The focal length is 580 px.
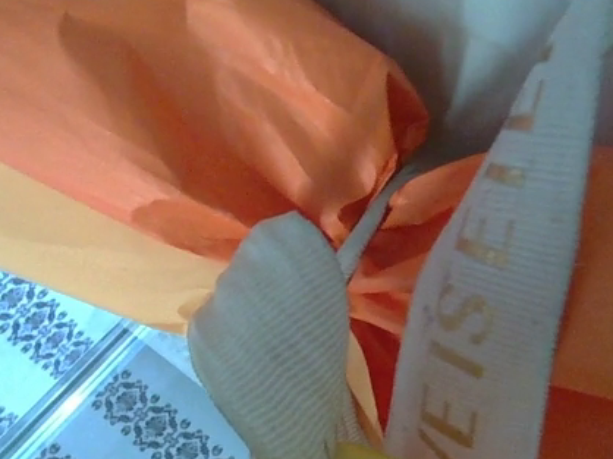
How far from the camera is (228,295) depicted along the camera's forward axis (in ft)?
0.252

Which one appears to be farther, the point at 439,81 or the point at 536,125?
the point at 439,81

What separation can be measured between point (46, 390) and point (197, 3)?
81.3 centimetres

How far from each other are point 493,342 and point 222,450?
29.93 inches

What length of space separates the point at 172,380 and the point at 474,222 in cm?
80.5

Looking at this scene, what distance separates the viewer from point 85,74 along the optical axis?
3.94 inches

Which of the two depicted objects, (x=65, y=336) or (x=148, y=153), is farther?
(x=65, y=336)

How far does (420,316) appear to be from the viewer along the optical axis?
0.099 metres

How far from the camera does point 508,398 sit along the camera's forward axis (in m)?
0.083

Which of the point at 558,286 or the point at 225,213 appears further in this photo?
the point at 225,213

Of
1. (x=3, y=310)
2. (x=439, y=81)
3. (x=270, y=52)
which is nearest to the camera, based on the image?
(x=270, y=52)

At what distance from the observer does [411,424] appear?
97 mm

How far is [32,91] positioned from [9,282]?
1.997 ft

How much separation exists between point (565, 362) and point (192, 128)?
0.077 meters

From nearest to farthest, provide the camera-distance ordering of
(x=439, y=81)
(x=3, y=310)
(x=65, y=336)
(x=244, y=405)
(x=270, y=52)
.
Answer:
(x=244, y=405) < (x=270, y=52) < (x=439, y=81) < (x=3, y=310) < (x=65, y=336)

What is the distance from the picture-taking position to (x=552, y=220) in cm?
8.1

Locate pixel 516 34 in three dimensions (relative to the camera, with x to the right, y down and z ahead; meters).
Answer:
(0.039, -0.036, 0.106)

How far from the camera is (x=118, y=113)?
10.2 centimetres

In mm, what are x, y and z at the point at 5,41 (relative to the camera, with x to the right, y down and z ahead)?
(-51, -32, 100)

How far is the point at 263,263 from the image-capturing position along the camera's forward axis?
0.253ft

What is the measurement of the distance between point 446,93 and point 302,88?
0.128 ft

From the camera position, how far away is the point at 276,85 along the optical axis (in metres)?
0.106

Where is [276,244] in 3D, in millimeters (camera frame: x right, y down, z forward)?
(-4, 2, 78)
